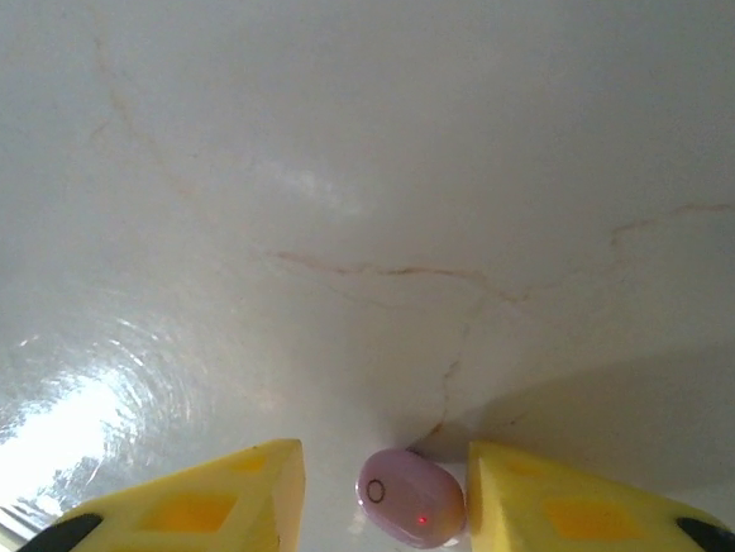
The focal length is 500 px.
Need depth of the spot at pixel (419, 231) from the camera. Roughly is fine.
7 centimetres

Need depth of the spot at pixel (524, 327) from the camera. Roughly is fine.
7 centimetres

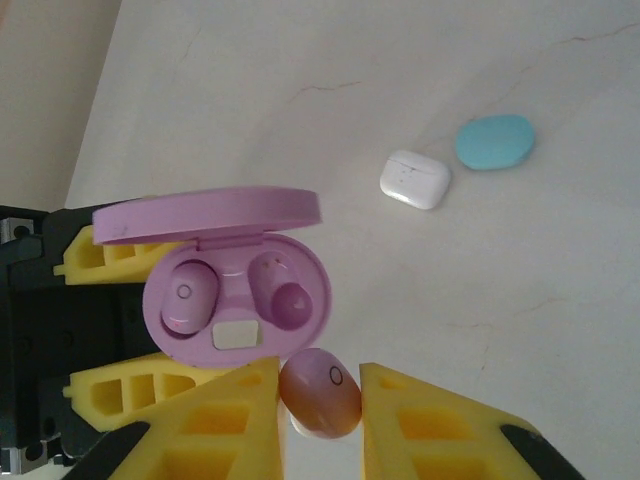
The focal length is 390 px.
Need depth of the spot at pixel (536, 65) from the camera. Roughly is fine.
33 centimetres

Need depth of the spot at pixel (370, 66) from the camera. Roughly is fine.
40 centimetres

